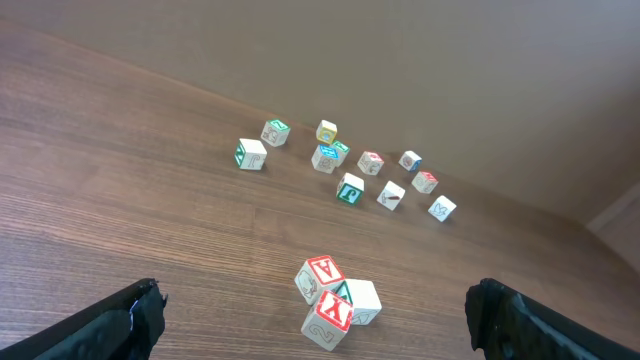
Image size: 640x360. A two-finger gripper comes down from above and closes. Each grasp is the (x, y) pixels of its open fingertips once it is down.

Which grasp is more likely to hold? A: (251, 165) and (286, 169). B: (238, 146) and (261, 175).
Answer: B

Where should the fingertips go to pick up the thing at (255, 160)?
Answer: [[221, 158], [272, 162]]

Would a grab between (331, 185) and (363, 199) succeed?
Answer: Yes

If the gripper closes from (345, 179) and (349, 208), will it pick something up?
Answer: Yes

